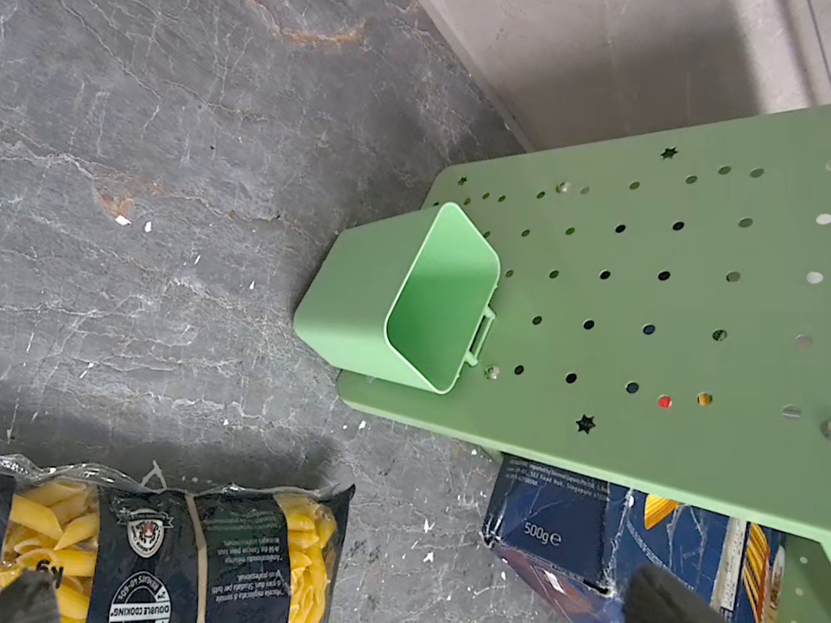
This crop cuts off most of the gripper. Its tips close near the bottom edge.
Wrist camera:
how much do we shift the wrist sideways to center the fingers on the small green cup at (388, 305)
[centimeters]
right 2.6
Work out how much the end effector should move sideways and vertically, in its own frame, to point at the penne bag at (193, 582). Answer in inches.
left 2.8, then down 6.3
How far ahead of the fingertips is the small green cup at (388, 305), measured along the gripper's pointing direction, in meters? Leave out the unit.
0.201
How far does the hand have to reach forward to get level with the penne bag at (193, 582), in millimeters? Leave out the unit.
127
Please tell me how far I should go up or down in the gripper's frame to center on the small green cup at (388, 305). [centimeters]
down 5.9
